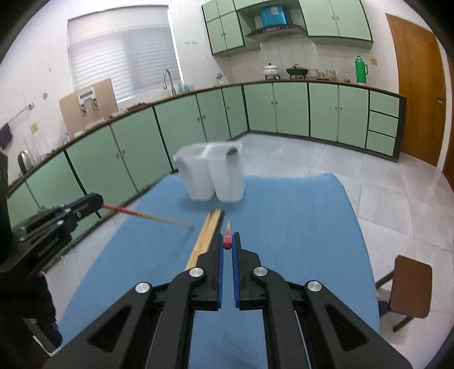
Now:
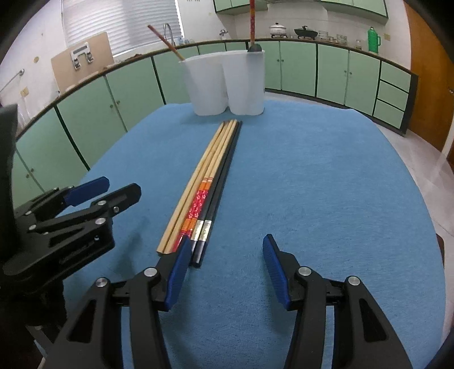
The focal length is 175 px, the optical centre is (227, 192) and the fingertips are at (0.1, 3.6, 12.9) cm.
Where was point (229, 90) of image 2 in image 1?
[215, 183]
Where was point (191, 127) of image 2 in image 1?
[185, 212]
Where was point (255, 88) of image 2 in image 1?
[235, 180]
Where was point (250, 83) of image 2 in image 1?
[231, 177]
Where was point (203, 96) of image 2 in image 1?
[195, 185]
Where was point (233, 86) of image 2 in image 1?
[217, 180]
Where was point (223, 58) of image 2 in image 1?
[209, 160]
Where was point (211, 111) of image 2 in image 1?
[202, 196]
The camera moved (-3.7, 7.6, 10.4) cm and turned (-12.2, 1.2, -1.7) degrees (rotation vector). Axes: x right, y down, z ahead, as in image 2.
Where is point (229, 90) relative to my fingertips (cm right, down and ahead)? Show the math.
In image 1: (215, 183)
Lens distortion: too large to triangulate
Depth ≈ 27.2 cm
Right of the camera ≈ 0.5 cm
Down from the camera ≈ -18.1 cm
Offset = (right, down, depth) - fingertips = (0.5, -18.1, 27.2) - (0.1, 3.6, 12.9) = (0.4, -21.7, 14.3) cm
Would the fingertips close on that exact spot? no
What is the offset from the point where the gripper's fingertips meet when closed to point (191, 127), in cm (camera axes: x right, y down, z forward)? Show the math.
In image 1: (185, 212)
Lens distortion: too large to triangulate
Depth ≈ 29.4 cm
Right of the camera ≈ -6.5 cm
Down from the camera ≈ -11.7 cm
Offset = (right, down, depth) - fingertips = (-6.5, -11.7, 29.4) - (0.1, 3.6, 12.9) = (-6.6, -15.3, 16.5) cm
Would the fingertips close on that exact spot? no
